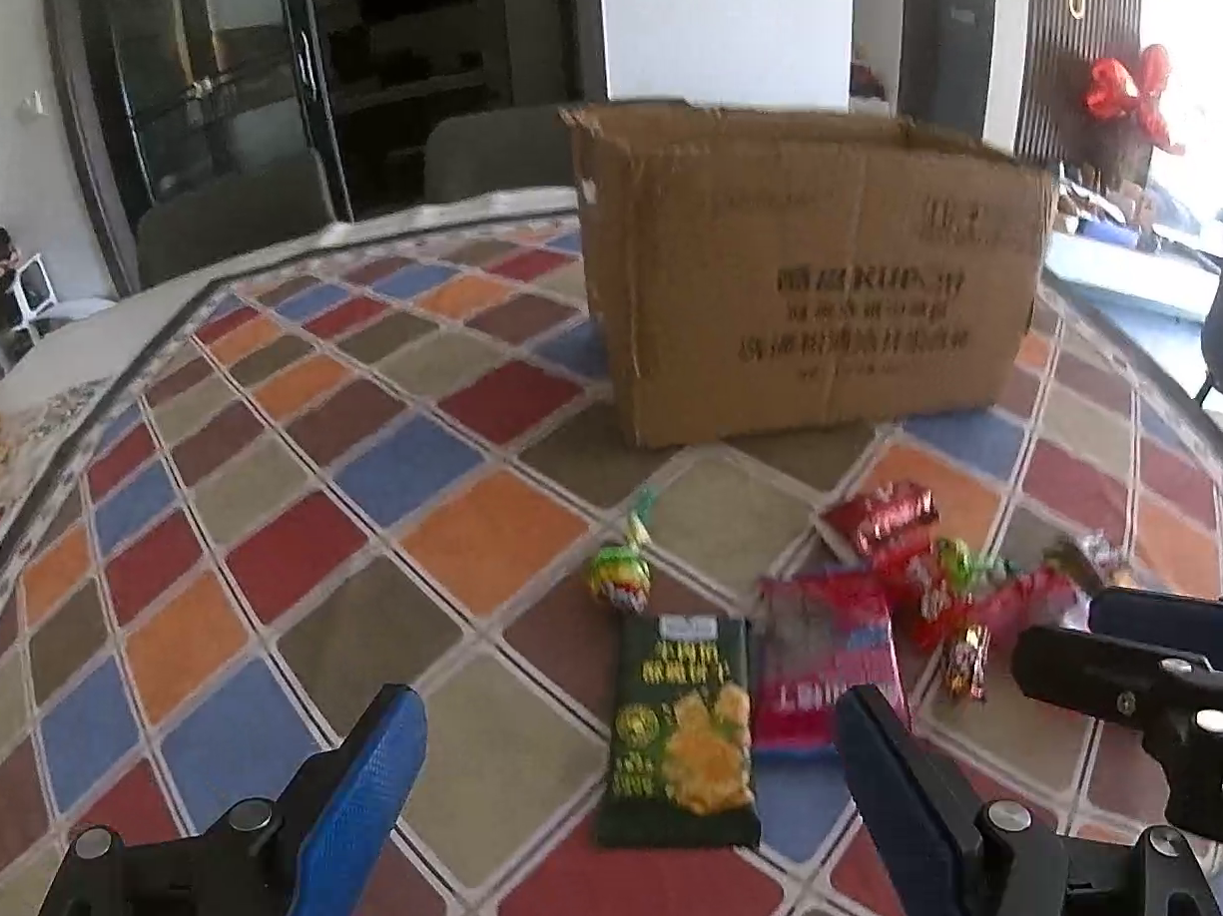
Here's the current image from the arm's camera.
Query: Tell me if the dark green cracker packet located at (677, 734) would slide into a 20 mm opening without touching the sides.
A. Yes
B. No
Result: B. No
Query: Of the dark green cracker packet located at (677, 734) and the colourful diamond-pattern cloth located at (366, 474), which sits deeper in the scene?
A. the dark green cracker packet
B. the colourful diamond-pattern cloth
Result: B. the colourful diamond-pattern cloth
Query: what is distance of the cardboard box located at (783, 266) to the camera
A. 236 mm
B. 336 mm
Result: A. 236 mm
